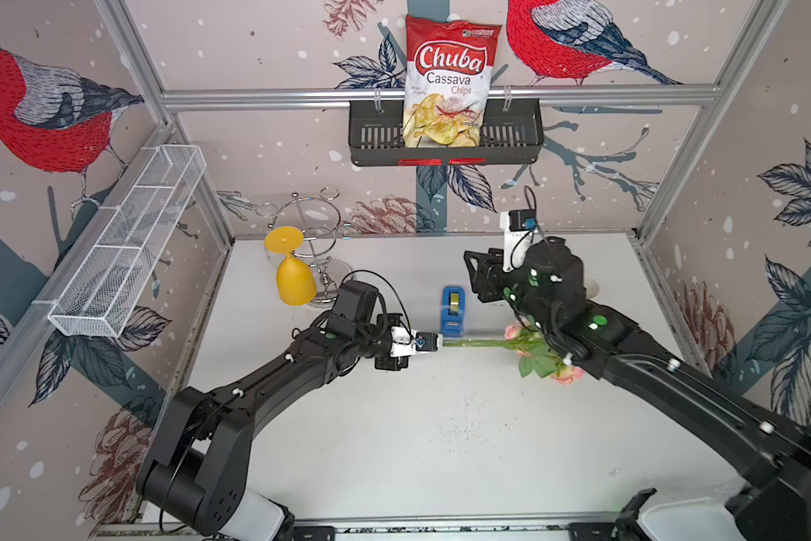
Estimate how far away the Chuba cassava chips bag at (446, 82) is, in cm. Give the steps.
Opposite edges: (403, 81), (488, 82)
Actual size ~ 16.9 cm
Apparent size = sqrt((488 - 403)**2 + (82 - 81)**2) = 85 px
Focal length ~ 440 px
Distance = focal length * actual size / apparent size = 440 * 16.9 / 85 = 87.5 cm
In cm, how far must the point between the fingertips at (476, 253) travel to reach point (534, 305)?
18.1
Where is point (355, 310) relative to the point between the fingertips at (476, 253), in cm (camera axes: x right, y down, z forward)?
-20.0, 9.3, -6.4
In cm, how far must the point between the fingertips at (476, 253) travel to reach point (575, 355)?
26.9
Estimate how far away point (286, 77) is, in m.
0.932
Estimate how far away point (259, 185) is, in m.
1.149
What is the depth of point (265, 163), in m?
1.103
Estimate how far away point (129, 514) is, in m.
0.834
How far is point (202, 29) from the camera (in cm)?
86.0
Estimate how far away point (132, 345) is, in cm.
88.2
